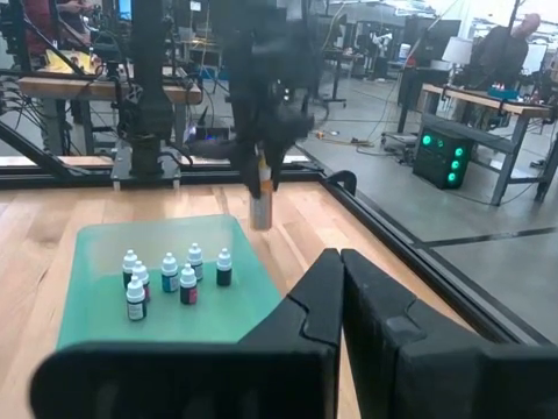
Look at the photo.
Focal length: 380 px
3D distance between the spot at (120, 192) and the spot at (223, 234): 0.309 m.
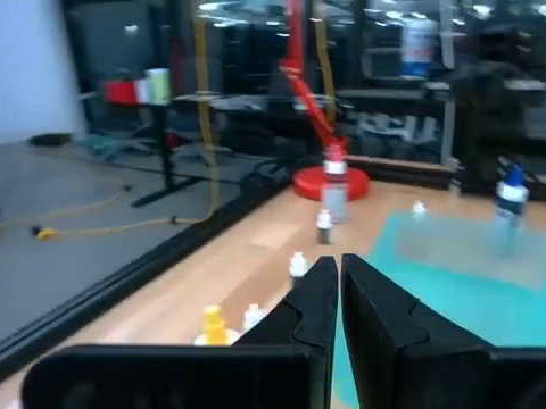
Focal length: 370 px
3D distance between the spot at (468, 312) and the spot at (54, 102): 3.719 m.
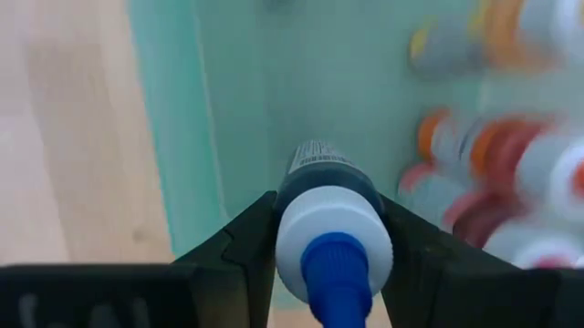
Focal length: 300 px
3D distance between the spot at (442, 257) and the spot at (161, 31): 0.186 m.
